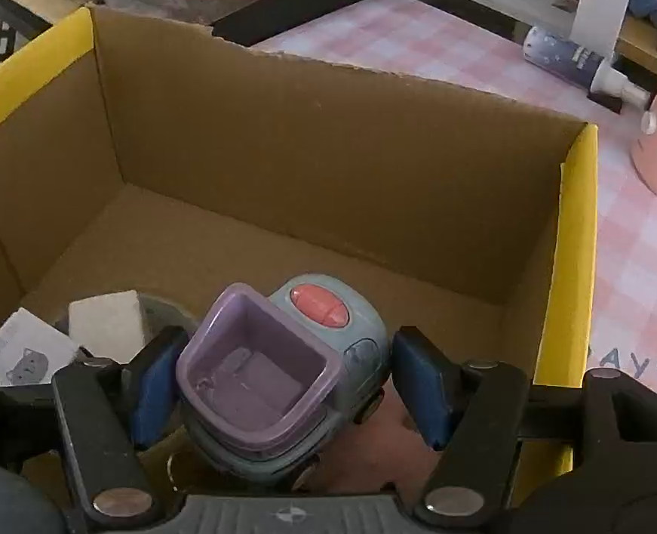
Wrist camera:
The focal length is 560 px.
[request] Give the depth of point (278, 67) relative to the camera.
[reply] 22.9 cm
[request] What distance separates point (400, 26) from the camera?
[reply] 48.1 cm
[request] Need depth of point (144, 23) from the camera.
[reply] 23.7 cm
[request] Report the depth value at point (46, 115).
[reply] 23.6 cm
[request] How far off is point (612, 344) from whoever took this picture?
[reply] 27.4 cm
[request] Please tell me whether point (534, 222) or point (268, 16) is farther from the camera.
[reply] point (268, 16)
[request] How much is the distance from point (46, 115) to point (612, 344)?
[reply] 31.0 cm
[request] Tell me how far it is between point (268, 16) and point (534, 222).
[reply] 30.5 cm
